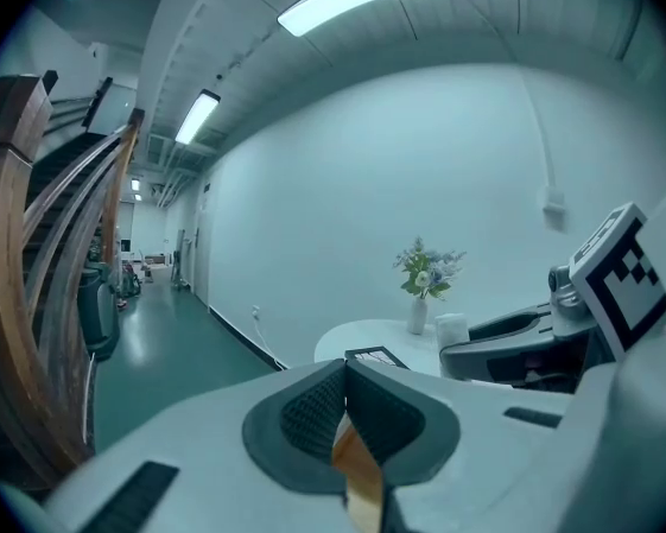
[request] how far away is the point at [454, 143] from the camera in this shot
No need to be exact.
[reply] 24 inches or so.
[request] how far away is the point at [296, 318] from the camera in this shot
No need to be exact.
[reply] 45 inches or so.
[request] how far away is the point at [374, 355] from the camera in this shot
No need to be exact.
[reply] 16 inches or so.
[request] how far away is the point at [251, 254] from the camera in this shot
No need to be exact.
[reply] 58 inches or so.
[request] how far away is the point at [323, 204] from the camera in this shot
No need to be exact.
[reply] 40 inches or so.
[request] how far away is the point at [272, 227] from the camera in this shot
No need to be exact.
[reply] 51 inches or so.
